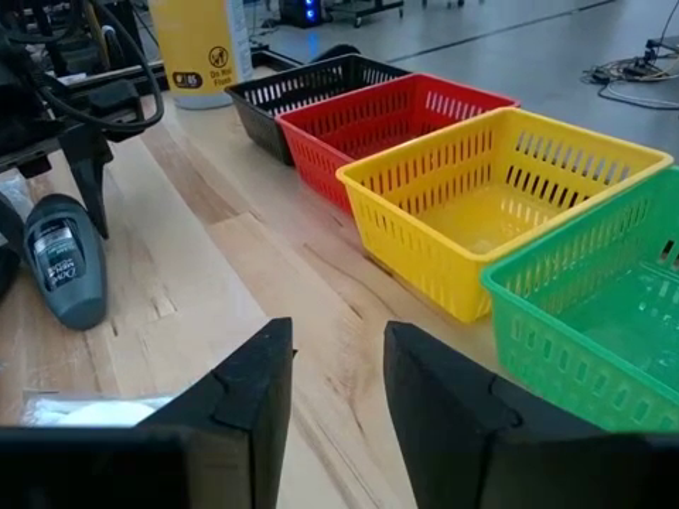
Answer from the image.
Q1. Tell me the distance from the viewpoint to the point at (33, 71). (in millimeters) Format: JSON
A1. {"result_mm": 277}

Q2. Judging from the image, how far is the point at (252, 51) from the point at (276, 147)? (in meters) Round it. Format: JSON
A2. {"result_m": 0.36}

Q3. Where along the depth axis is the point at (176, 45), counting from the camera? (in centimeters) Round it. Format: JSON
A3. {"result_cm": 51}

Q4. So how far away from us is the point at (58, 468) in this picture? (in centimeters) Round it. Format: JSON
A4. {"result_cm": 3}

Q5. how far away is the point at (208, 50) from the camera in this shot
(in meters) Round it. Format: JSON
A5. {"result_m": 0.51}

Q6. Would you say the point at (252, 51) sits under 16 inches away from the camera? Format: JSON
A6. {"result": false}

